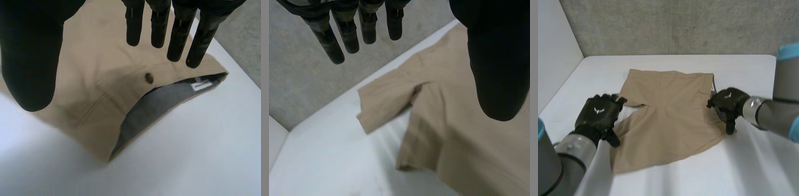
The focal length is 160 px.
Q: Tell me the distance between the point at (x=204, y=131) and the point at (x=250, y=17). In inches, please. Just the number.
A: 16.6
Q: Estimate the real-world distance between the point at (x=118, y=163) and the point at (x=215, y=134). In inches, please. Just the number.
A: 9.5
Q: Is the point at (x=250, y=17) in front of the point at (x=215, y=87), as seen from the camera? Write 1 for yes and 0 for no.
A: 0
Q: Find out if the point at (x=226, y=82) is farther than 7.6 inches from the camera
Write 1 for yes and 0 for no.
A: 1
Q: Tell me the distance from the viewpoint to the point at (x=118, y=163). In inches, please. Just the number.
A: 11.0
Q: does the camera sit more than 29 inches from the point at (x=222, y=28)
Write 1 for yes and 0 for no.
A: 0
